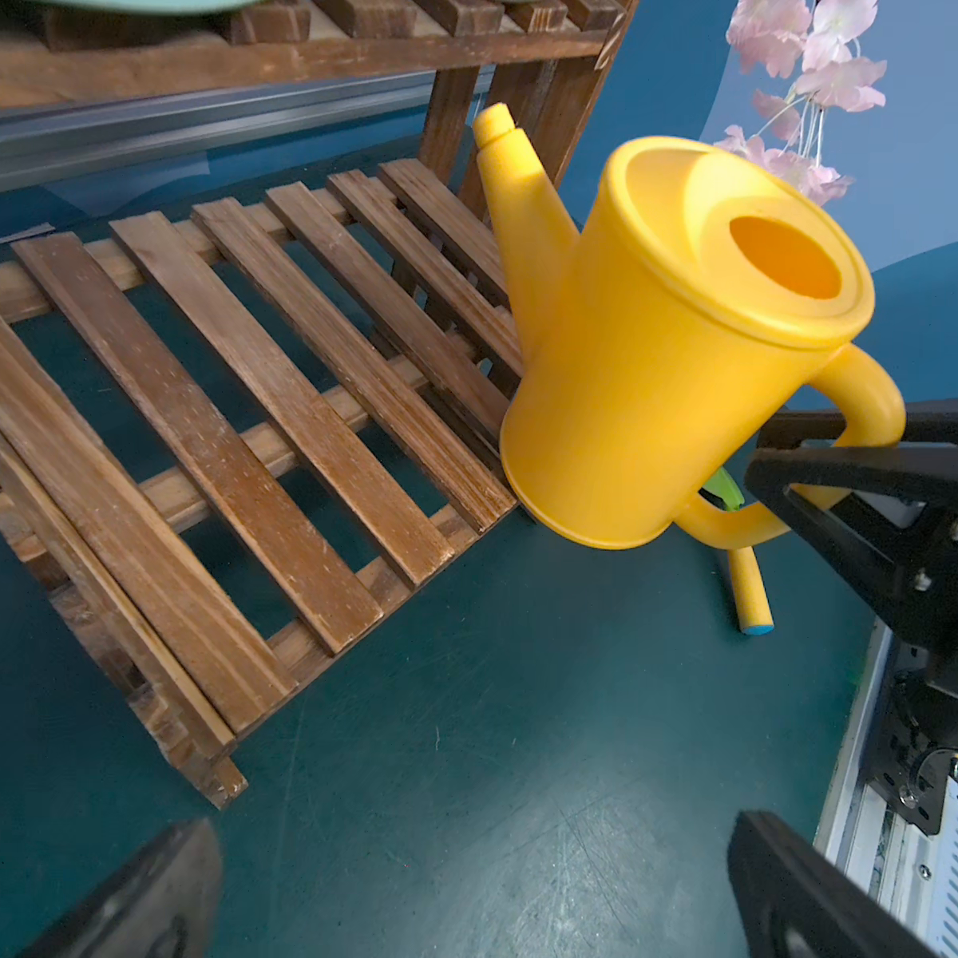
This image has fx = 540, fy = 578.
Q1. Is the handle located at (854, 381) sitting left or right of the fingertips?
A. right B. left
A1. A

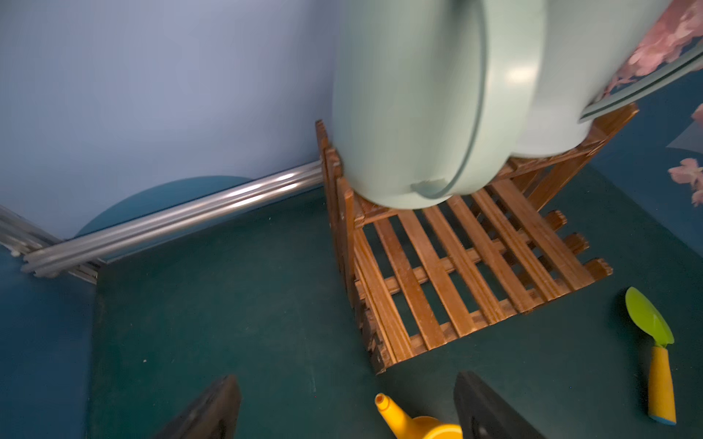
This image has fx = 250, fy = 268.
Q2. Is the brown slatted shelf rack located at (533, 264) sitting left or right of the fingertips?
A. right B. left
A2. A

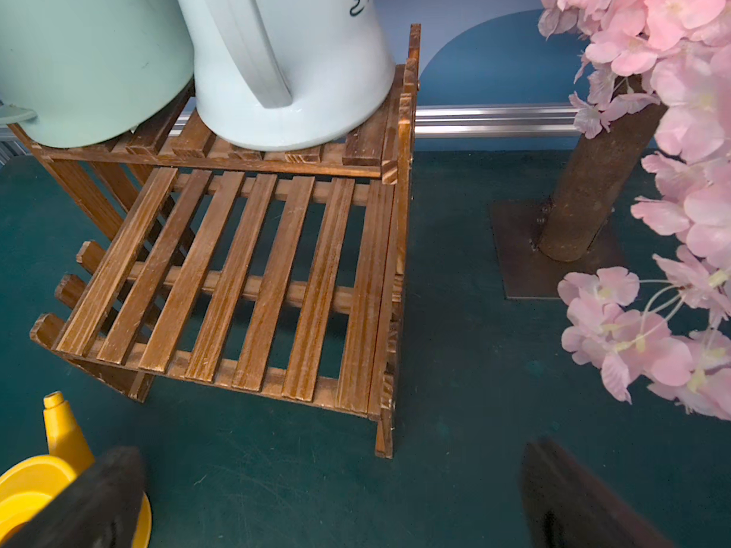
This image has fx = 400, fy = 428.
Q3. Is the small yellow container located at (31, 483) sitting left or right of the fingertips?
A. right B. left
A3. B

